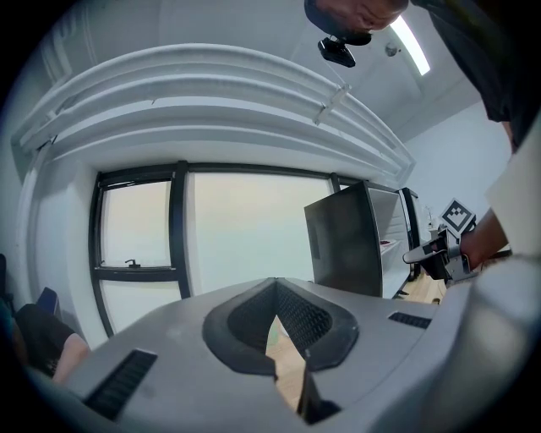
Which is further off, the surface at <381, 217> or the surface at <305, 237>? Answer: The surface at <305, 237>
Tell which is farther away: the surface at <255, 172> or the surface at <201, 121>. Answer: The surface at <255, 172>
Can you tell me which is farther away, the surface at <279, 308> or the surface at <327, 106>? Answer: The surface at <327, 106>
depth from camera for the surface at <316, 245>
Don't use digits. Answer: Fifty-seven centimetres
